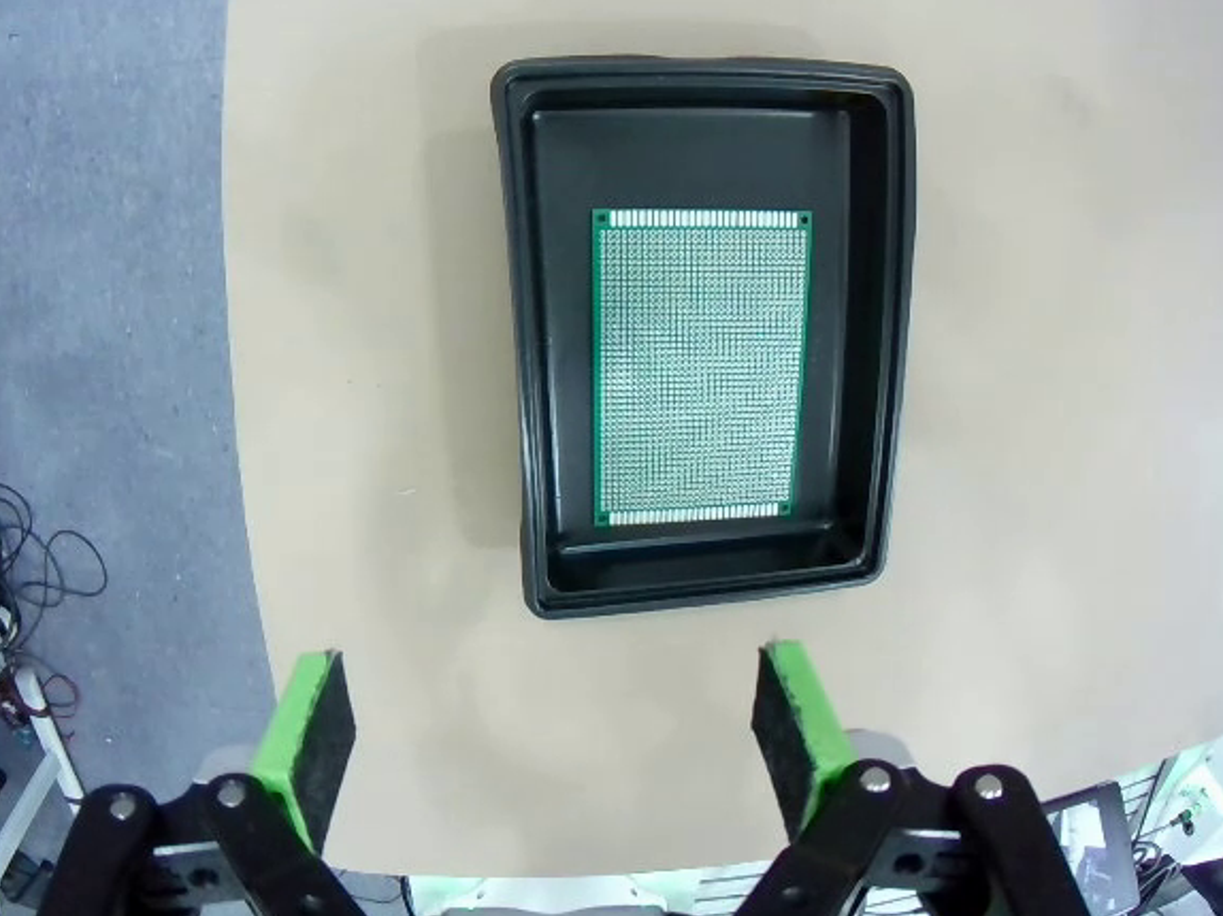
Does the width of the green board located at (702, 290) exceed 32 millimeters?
Yes
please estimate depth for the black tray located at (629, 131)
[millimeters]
It's 244 millimeters away.
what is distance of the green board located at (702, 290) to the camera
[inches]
Maybe 10.4 inches.
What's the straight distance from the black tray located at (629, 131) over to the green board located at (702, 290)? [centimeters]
I'd say 6.2 centimeters.
